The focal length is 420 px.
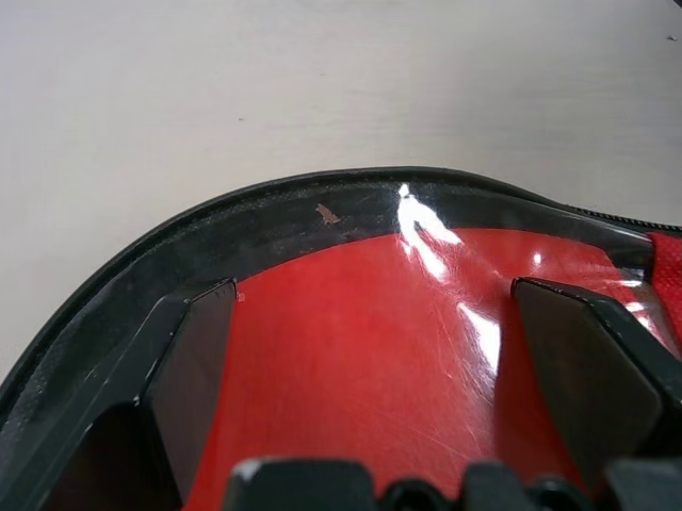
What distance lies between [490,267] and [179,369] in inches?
3.10

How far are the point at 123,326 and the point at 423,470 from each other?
0.258 ft

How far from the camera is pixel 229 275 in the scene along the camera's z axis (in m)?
0.11

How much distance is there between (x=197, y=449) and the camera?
0.07 meters

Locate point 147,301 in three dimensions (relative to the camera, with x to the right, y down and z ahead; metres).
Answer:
(-0.049, 0.011, 0.107)

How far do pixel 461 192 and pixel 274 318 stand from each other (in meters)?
0.06

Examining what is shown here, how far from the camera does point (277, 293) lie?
0.356 ft

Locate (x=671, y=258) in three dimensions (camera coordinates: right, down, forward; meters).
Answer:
(0.084, -0.001, 0.104)

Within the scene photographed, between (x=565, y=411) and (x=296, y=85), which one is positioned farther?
(x=296, y=85)

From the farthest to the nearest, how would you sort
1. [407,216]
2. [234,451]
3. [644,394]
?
[407,216] > [234,451] > [644,394]

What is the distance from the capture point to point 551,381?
86 mm

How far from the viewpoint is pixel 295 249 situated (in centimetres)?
11.5

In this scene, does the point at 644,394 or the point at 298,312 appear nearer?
the point at 644,394

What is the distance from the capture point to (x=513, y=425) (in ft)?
0.30

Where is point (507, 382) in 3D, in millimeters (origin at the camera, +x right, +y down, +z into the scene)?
(38, 28, 95)

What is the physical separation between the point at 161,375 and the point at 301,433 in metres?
0.04

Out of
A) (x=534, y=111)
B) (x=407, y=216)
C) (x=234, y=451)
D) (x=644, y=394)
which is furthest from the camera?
(x=534, y=111)

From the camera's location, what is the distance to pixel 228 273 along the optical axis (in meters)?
0.11

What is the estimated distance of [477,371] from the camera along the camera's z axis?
0.319 feet

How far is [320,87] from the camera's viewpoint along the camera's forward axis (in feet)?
0.52

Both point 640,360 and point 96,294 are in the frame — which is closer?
point 640,360

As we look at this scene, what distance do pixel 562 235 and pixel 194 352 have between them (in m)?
0.10

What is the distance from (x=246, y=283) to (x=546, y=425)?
0.255 feet
